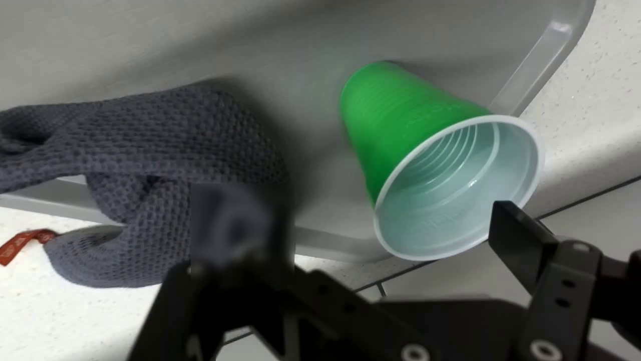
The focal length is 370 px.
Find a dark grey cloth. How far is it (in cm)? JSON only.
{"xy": [150, 143], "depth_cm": 19.2}
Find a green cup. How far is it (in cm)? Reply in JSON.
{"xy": [450, 157], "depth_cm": 23.5}
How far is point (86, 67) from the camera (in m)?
0.215
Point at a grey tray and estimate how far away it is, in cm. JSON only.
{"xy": [101, 49], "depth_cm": 21.2}
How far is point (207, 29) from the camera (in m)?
0.220
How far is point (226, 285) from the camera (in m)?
0.107
